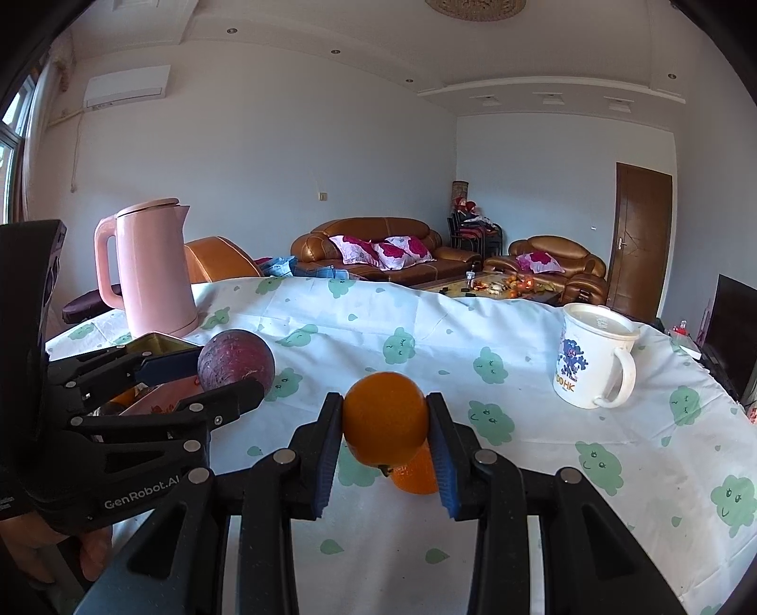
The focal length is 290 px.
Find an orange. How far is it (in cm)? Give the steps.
Position in the image: (384, 413)
Endpoints: (346, 439), (425, 401)
Span in pixels = √((425 - 346)² + (439 - 401)²) = 88 px
True span ≈ 3.4 cm
Distance from the camera = focal length · true span / span in pixels = 290 · 3.4 / 88 = 11.2 cm
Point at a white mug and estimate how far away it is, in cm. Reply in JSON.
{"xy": [597, 338], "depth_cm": 22.5}
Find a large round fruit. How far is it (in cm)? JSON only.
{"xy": [235, 355], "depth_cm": 14.9}
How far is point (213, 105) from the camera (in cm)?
167.1
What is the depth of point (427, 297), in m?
0.419
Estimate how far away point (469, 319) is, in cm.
38.4
